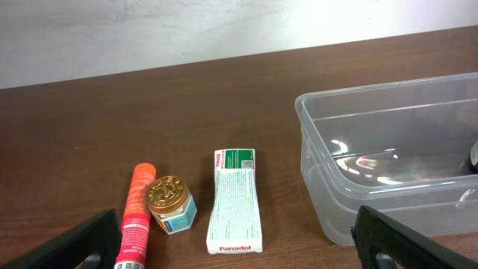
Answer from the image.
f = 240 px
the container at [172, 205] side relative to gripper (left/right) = left
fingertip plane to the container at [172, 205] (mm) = 106
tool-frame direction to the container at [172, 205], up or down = down
